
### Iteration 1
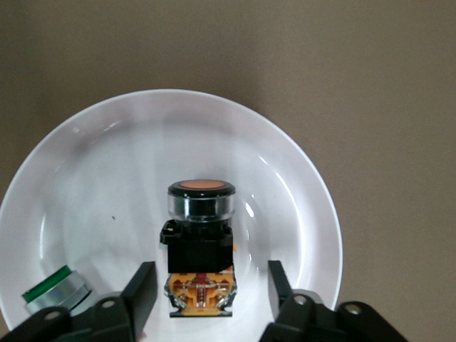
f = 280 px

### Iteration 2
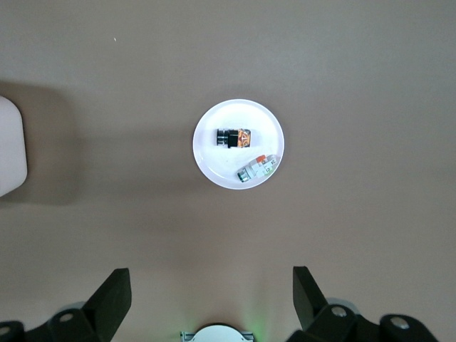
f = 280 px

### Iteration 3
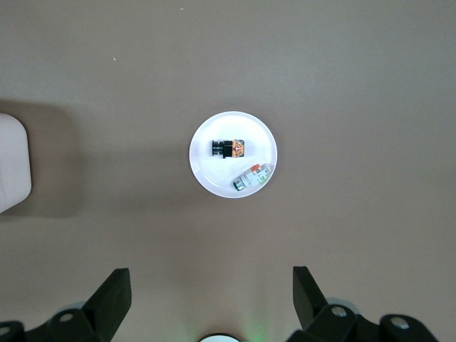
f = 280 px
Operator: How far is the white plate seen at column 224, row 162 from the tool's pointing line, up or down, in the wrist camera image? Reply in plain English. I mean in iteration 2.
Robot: The up/down offset of the white plate seen at column 224, row 162 from the tool axis, in the gripper's frame, is 3.1cm up.
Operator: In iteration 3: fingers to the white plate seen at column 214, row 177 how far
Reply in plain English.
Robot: The white plate seen at column 214, row 177 lies roughly 44.4cm from the fingertips.
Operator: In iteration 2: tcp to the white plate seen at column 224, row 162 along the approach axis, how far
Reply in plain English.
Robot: Moving straight along its axis, the tool tip reaches the level of the white plate seen at column 224, row 162 after 42.4cm.
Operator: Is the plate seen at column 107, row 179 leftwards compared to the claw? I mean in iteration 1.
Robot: yes
